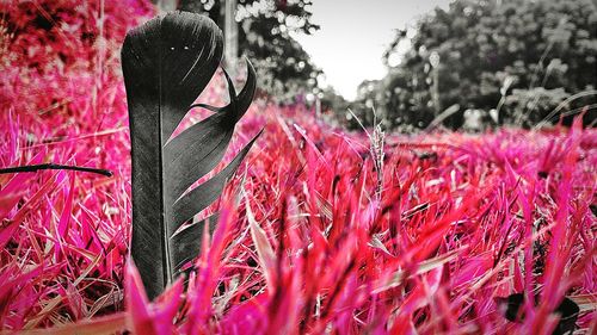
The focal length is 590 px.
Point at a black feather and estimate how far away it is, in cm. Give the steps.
Location: (184, 155)
Edge pixels: (155, 296), (184, 12)
Size in the image = √((184 - 155)² + (296 - 12)²) = 285 px
True size ≈ 12.5 cm
Depth = focal length × true size / size in the image = 590 × 12.5 / 285 = 25.9 cm
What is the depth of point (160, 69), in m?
0.25
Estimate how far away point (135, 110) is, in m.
0.26
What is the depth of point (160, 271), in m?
0.25
